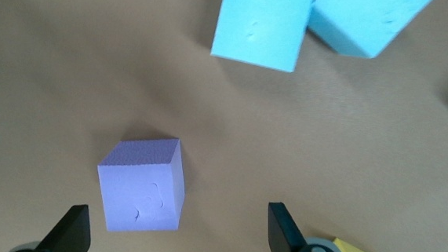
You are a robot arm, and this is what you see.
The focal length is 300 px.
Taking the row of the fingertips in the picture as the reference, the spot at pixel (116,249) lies below it.
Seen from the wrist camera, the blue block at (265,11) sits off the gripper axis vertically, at 4 inches up.
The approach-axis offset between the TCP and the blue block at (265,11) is 2 inches.
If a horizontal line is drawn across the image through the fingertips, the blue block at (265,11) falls above it.
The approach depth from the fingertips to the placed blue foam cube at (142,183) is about 3 inches.
